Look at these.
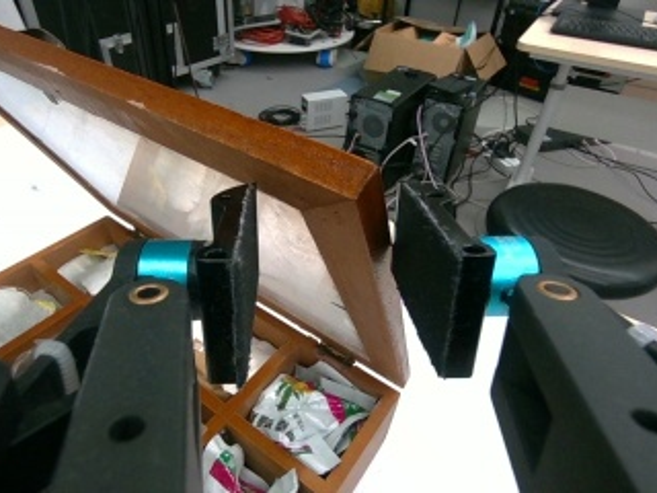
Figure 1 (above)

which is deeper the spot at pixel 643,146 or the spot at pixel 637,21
spot at pixel 643,146
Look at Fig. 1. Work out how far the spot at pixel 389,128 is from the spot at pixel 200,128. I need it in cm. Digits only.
150
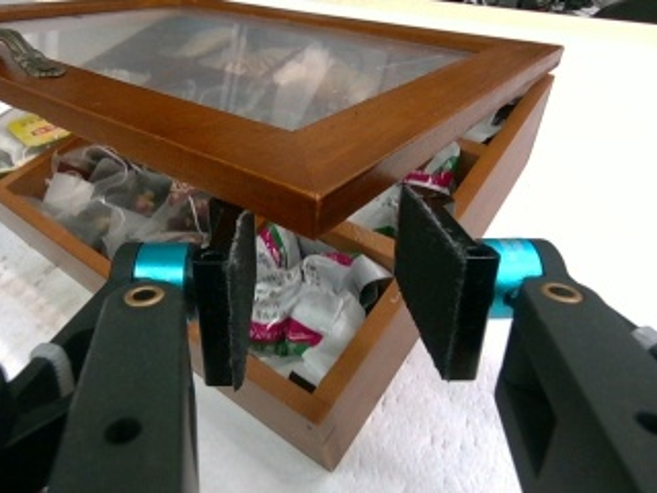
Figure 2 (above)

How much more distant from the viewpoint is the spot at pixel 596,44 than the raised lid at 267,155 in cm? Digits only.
23
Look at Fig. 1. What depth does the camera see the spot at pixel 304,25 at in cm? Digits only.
283
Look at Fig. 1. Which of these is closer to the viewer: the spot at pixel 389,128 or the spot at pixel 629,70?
spot at pixel 629,70
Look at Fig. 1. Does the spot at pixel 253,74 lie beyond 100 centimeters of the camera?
Yes
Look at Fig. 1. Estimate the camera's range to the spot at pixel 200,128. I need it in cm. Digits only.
12
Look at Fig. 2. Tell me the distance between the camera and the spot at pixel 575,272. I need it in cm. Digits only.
21
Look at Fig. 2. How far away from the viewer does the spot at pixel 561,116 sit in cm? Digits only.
28
